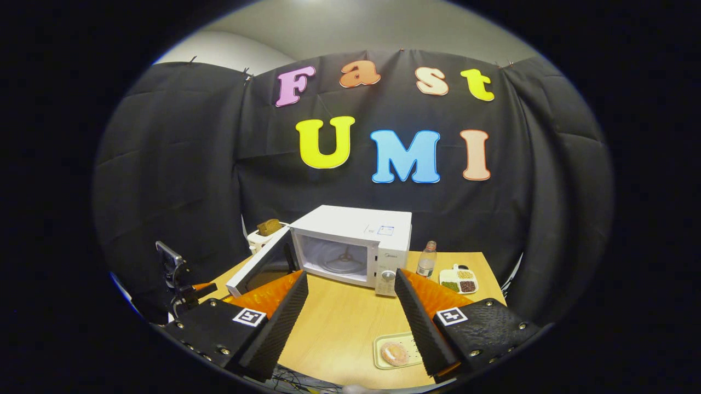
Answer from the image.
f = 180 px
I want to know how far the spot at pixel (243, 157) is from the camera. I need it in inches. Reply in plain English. The distance from the camera to the spot at pixel (243, 157) is 38.0 in.
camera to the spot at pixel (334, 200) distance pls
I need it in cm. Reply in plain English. The camera is separated from the spot at pixel (334, 200) by 94.2 cm.
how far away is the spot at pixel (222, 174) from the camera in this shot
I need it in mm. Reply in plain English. From the lens, the spot at pixel (222, 174) is about 922 mm away.
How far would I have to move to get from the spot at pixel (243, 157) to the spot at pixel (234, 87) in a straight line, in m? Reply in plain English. The real-world distance between the spot at pixel (243, 157) and the spot at pixel (234, 87) is approximately 0.742 m.
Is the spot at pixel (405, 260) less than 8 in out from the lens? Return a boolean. False
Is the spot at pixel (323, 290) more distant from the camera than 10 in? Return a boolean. True
